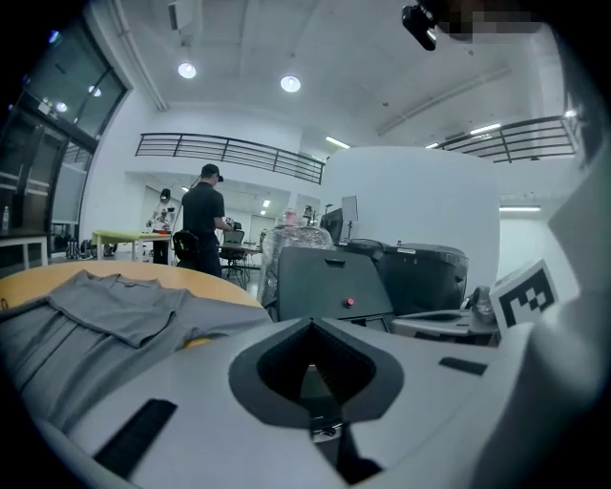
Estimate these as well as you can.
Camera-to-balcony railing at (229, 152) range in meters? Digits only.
3.39
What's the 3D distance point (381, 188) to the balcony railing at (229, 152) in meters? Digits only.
4.04
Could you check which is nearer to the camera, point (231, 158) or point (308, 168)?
point (231, 158)
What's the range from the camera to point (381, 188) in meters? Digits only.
2.10
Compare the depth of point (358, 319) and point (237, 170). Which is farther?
point (237, 170)
